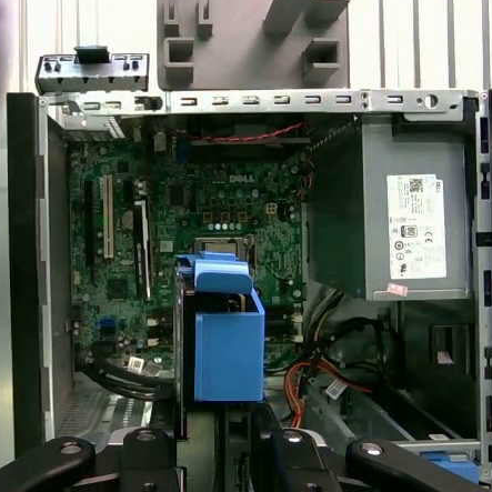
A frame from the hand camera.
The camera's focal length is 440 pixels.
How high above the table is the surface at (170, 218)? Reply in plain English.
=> Relative to the table, the height of the surface at (170, 218) is 1.8 cm.
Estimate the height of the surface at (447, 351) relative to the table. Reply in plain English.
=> Measured up from the table, the surface at (447, 351) is at 15.7 cm.
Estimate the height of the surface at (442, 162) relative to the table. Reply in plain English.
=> Measured up from the table, the surface at (442, 162) is at 15.8 cm.
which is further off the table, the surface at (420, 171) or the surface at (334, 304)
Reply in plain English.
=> The one that's higher is the surface at (420, 171).
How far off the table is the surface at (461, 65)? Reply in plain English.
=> Measured up from the table, the surface at (461, 65) is at 0.0 cm.
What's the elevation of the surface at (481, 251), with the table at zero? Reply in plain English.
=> Relative to the table, the height of the surface at (481, 251) is 16.8 cm.
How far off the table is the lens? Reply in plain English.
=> The camera is 48.1 cm above the table.
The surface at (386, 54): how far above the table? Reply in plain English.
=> Relative to the table, the height of the surface at (386, 54) is 0.0 cm.
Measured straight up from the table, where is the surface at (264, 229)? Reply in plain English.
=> Measured up from the table, the surface at (264, 229) is at 1.9 cm.
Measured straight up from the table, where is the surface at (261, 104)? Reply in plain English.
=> Measured up from the table, the surface at (261, 104) is at 17.3 cm.
